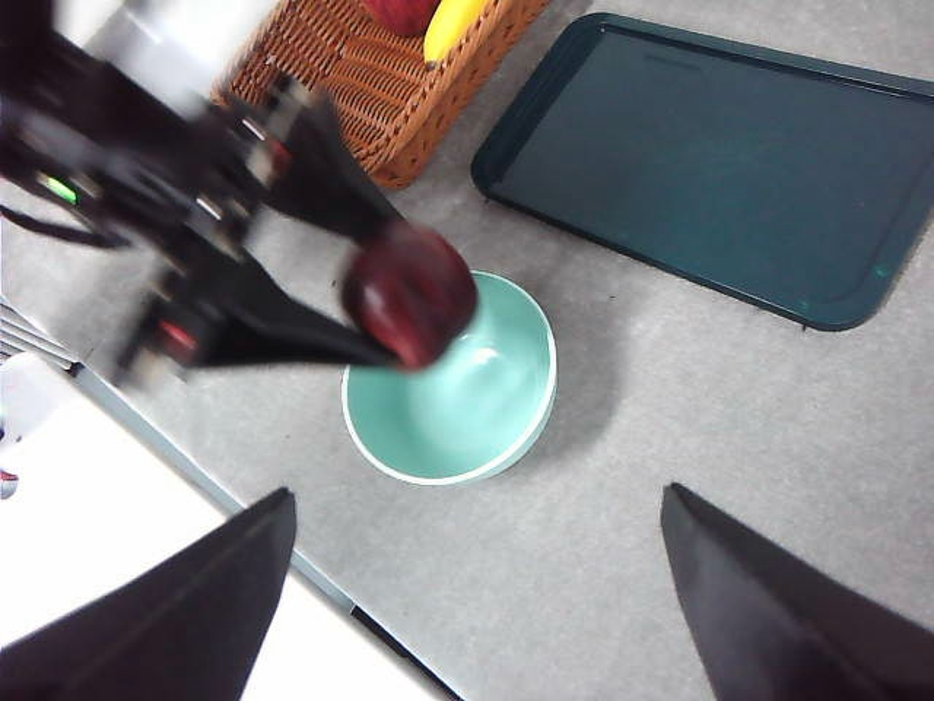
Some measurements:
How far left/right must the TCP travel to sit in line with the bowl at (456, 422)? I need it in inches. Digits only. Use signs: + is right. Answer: -0.5
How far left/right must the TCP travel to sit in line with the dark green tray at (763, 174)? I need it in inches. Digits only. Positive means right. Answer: 6.6
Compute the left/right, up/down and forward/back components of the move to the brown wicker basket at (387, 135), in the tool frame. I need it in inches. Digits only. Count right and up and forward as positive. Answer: -2.3, 1.9, 13.1
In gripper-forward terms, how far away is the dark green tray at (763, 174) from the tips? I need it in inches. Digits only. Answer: 11.5
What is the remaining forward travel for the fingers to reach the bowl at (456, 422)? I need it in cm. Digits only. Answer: 24.5
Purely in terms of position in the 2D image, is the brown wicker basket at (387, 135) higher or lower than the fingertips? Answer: higher
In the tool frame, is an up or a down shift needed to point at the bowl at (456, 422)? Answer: down
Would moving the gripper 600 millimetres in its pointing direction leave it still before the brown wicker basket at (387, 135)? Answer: nope
